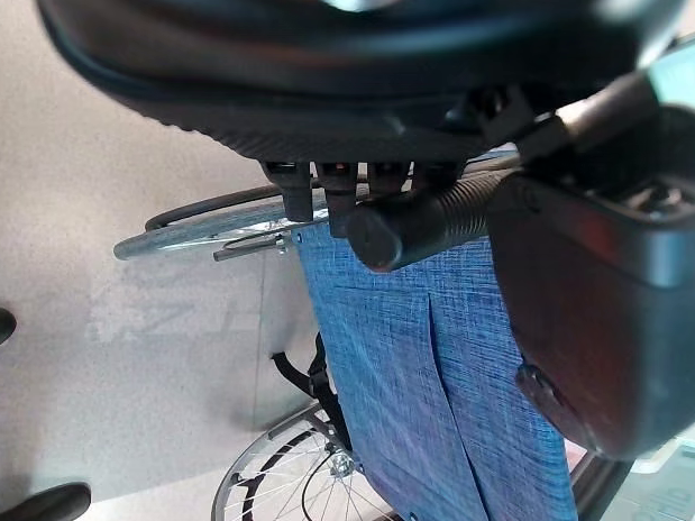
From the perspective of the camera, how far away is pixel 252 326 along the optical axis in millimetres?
853

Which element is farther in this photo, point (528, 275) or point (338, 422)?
point (338, 422)

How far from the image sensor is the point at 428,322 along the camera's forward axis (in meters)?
0.32

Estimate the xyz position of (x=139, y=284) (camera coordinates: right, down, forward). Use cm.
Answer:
(-42.7, 5.0, 72.1)

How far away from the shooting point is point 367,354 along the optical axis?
0.44m

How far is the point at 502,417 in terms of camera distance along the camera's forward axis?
0.27m

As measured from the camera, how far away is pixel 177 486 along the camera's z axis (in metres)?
0.73

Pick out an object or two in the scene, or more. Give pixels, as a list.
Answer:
- ribbed grip (422,221)

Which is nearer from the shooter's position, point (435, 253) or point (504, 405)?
point (435, 253)

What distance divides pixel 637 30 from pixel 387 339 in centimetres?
36.5

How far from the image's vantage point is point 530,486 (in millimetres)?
265

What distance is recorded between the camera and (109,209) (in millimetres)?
698

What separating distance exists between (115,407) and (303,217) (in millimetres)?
755

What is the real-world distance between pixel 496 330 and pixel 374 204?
20.4 cm

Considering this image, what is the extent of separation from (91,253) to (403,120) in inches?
31.25

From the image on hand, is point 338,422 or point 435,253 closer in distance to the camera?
point 435,253

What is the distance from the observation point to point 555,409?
0.273ft

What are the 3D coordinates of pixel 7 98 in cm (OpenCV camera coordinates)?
(-59.4, -28.3, 61.8)
